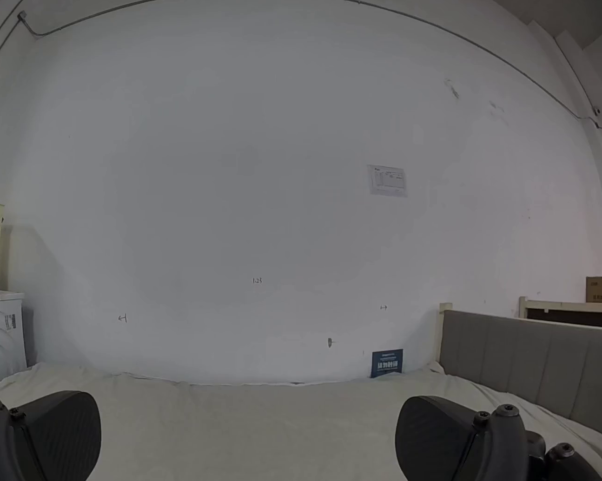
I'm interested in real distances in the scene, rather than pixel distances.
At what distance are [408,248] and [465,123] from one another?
108.5 cm

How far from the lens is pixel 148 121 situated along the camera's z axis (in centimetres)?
116.7

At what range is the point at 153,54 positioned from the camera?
1233 millimetres

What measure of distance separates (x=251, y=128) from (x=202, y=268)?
73.7cm

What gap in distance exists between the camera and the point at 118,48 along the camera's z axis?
3.961 feet

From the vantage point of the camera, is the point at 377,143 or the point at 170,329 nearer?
the point at 170,329

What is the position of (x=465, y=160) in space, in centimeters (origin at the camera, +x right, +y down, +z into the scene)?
(107.3, -52.4, 148.0)

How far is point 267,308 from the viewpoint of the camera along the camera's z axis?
1.134 metres

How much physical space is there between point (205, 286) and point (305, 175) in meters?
0.702

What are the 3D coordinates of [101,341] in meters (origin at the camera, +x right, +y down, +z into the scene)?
(-0.950, 0.483, 0.958)

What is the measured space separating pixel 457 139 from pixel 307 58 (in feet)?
3.453

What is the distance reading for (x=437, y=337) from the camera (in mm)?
1195

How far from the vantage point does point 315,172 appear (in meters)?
1.272

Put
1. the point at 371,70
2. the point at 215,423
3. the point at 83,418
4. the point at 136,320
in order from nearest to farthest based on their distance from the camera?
1. the point at 83,418
2. the point at 215,423
3. the point at 136,320
4. the point at 371,70

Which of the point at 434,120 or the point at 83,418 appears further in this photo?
the point at 434,120

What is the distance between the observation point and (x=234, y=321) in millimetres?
1098

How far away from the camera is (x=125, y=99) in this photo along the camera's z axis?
1.162m

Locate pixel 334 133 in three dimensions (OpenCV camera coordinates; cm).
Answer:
(19.2, -56.3, 132.7)

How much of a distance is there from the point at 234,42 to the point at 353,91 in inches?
30.92

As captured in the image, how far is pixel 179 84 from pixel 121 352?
147.0cm

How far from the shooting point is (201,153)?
1.188m

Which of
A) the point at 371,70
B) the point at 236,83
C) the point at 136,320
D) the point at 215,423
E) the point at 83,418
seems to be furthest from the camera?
the point at 371,70
